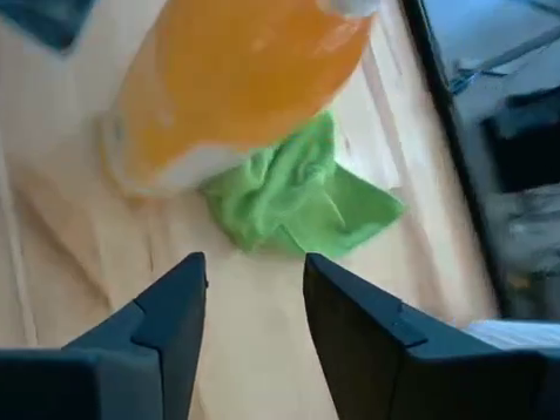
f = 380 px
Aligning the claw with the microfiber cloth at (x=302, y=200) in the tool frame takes 2.0 in right and 1.8 in down.
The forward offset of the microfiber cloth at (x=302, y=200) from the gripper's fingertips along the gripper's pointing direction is 7.8 in.
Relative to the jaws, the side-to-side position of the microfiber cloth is 2.0 in right.
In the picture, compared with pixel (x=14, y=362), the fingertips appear higher.
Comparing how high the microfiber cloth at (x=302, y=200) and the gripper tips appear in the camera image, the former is higher.
